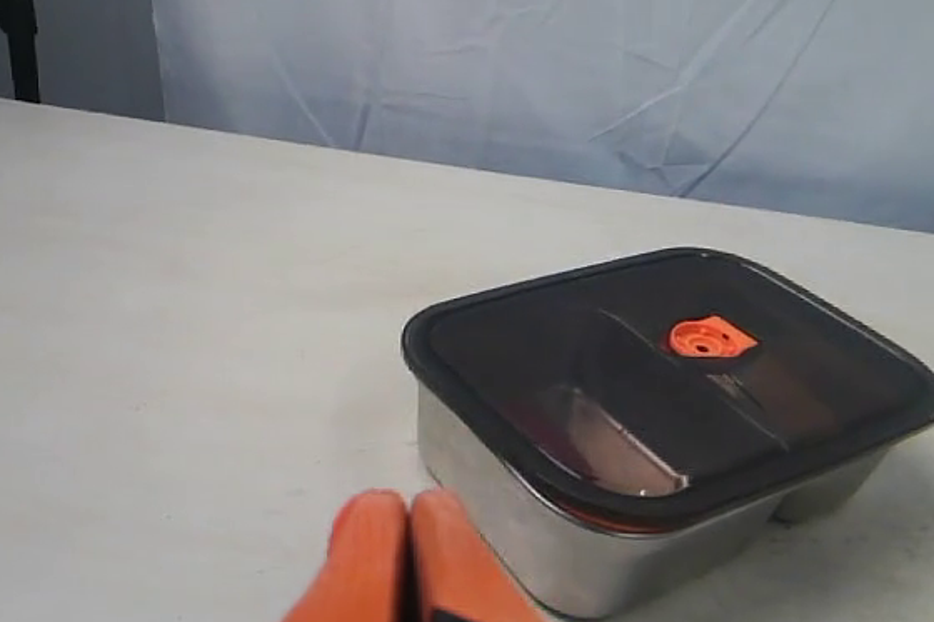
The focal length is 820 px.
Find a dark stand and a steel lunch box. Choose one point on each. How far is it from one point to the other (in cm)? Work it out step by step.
Dark stand: pixel (22, 32), depth ≈ 70.9 cm
Steel lunch box: pixel (534, 507), depth ≈ 28.9 cm
Offset across the image ≈ 48.8 cm
Depth offset = 70.9 − 28.9 = 42.0 cm
Total distance = √(offset across the image² + depth offset²) = √(48.8² + 42.0²) = 64.4 cm
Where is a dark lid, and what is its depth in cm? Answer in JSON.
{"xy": [584, 349], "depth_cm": 34.9}
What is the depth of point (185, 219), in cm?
54.9
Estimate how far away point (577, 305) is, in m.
0.379
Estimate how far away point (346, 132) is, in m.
0.739
